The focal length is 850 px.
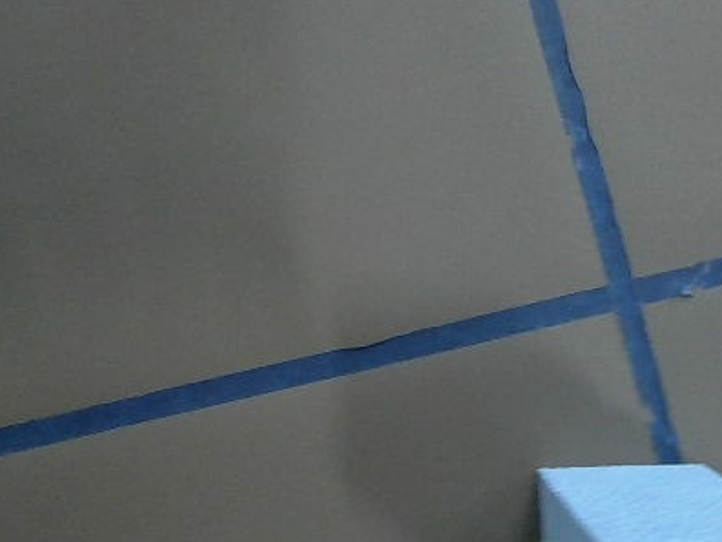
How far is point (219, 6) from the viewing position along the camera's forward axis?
0.31m

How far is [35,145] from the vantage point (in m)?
0.32

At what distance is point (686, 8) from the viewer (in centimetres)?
30.5

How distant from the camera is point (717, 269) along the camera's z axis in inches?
11.93

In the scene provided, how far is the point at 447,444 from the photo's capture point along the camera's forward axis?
30.7 centimetres

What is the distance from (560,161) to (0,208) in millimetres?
205

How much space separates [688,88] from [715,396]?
0.372 feet

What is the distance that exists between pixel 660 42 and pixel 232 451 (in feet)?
0.71

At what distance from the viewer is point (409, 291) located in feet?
1.01

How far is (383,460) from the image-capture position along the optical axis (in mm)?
308

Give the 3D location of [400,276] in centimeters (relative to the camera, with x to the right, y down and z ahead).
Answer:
(1.4, 0.2, 30.9)

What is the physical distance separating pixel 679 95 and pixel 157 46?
0.19 meters

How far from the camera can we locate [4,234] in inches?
12.44

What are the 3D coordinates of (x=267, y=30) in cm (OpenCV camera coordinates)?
(-3.4, -8.9, 31.2)

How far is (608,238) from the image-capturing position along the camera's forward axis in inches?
12.01

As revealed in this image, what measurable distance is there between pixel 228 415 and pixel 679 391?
163 mm

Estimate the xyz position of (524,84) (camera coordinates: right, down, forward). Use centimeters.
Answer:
(6.0, -6.8, 30.7)

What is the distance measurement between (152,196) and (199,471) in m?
0.10
